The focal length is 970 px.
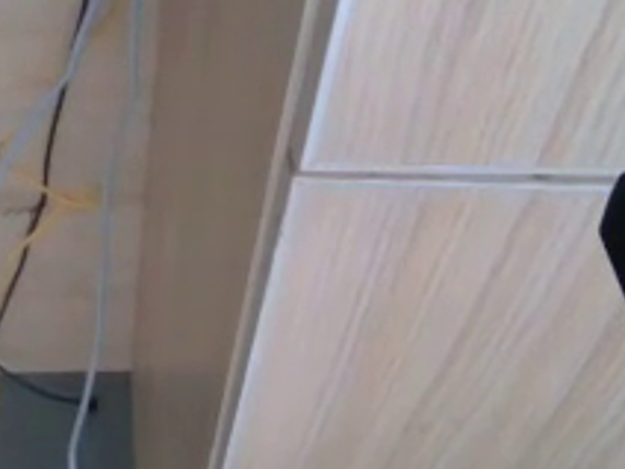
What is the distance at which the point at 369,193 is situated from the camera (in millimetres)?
373

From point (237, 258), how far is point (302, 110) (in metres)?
0.106

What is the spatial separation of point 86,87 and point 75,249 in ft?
0.722

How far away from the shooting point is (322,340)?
43.7 centimetres

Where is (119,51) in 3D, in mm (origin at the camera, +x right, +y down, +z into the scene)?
(-172, -161, 874)

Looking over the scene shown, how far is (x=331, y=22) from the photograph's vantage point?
0.314 meters

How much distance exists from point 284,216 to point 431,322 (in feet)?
0.325

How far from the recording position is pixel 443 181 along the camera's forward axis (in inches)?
14.73

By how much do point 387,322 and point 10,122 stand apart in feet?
1.954

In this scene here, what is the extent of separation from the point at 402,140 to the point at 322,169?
3.0 centimetres

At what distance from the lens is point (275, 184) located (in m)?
0.370

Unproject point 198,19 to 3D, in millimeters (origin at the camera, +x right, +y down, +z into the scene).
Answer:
(-65, -123, 571)

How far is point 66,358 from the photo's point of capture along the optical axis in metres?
1.176

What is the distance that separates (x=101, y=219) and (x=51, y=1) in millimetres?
265

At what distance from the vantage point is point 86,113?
0.921 m

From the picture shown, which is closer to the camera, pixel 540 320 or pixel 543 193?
pixel 543 193

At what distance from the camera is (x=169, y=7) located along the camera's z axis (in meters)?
0.740

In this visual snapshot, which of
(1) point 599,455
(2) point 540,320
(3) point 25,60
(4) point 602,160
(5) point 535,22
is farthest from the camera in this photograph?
(3) point 25,60

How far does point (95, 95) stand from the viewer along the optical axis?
908 mm

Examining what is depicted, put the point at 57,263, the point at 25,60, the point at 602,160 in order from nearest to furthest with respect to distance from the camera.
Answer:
the point at 602,160
the point at 25,60
the point at 57,263

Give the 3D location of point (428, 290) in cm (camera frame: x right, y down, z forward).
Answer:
(4.8, 2.5, 42.2)

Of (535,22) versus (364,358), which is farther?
(364,358)

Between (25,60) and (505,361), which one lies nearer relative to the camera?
(505,361)
